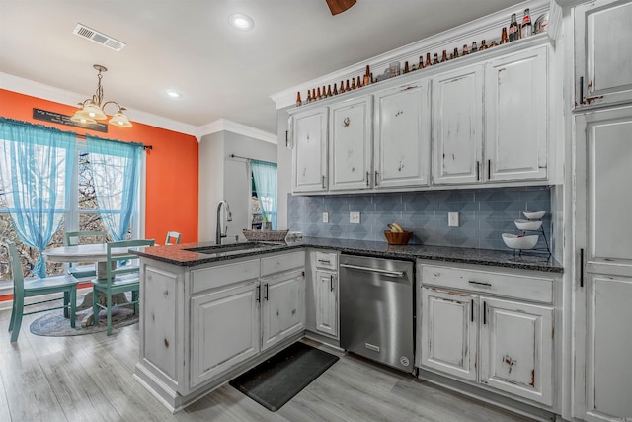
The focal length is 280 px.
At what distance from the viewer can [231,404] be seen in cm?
181

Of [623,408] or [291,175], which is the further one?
[291,175]

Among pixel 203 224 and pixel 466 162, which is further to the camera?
pixel 203 224

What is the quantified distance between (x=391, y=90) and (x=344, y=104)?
486 mm

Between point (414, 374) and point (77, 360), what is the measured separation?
2.65 metres

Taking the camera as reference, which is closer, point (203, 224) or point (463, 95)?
point (463, 95)

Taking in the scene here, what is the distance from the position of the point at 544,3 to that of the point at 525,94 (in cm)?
79

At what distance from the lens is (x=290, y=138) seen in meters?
3.24

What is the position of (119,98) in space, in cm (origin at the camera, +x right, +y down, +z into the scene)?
(-273, -157, 395)

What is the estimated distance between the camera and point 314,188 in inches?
118

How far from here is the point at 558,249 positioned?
5.79 ft

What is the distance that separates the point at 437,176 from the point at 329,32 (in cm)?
156

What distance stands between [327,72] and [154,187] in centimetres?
336

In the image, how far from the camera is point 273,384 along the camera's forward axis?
2006 mm

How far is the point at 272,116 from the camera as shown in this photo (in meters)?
4.74

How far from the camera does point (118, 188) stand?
4219 millimetres

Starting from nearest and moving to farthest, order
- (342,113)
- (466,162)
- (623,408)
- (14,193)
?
1. (623,408)
2. (466,162)
3. (342,113)
4. (14,193)

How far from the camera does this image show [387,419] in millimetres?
1683

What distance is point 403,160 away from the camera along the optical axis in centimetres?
244

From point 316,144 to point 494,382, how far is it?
2.42m

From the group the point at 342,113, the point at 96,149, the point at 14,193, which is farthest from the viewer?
the point at 96,149

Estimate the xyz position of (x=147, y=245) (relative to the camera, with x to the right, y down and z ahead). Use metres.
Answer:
(-1.76, 0.36, 2.96)

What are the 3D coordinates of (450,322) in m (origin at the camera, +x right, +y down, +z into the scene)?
(0.91, 0.75, 1.91)
